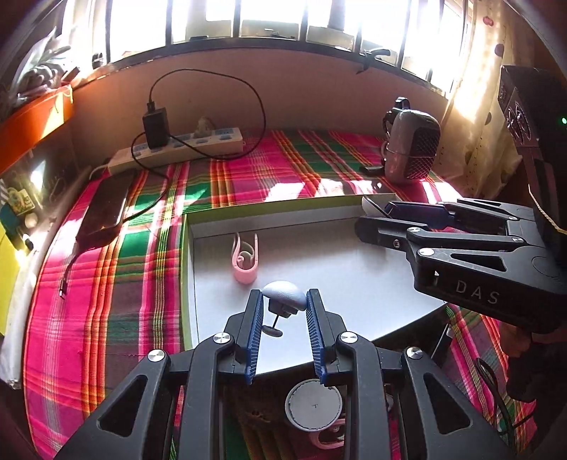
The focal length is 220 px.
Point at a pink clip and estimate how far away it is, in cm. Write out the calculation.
Location: (245, 256)
Edges: (231, 258), (257, 258)
Apparent size = 257 − 231 = 26 px
Real size ≈ 2.2 cm
Distance from the camera = focal length × real size / apparent size = 220 × 2.2 / 26 = 18.6 cm
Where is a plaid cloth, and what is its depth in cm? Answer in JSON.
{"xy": [121, 309], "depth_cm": 15.0}
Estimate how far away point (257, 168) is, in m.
0.313
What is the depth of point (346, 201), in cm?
23.1
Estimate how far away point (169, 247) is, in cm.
20.1
